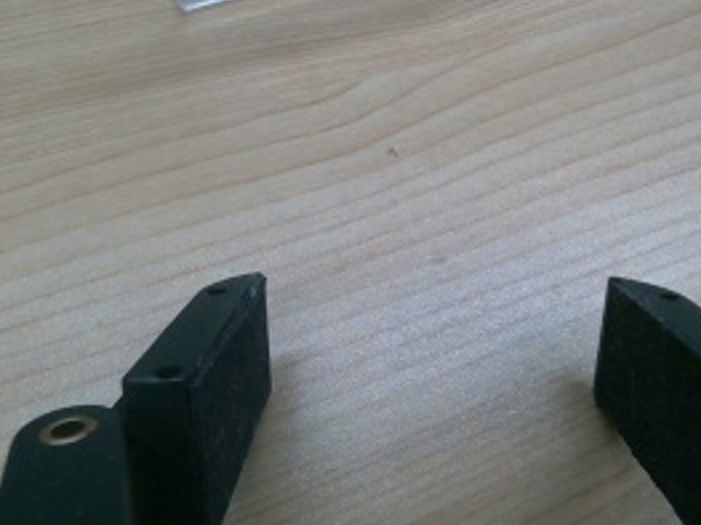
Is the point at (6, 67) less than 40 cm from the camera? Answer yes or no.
Yes.
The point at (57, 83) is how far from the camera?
It's roughly 15.5 cm from the lens.
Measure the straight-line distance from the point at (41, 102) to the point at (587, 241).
I'd say 13.8 cm.
